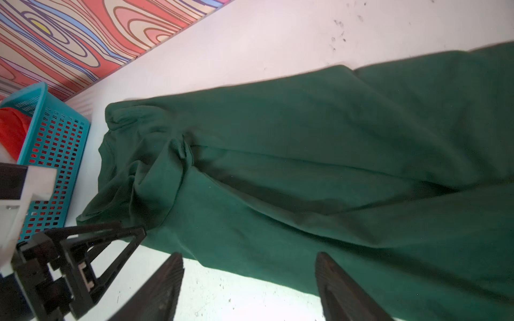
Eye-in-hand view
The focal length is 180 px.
Q: Approach-axis distance from fingertips to the green cloth at pixel (359, 165), please. Reply in plain English.
A: 11.2 cm along the approach axis.
Q: Which way must you shift to be aligned with the green cloth at pixel (359, 165): left or right? Reply in plain English.
A: Right.
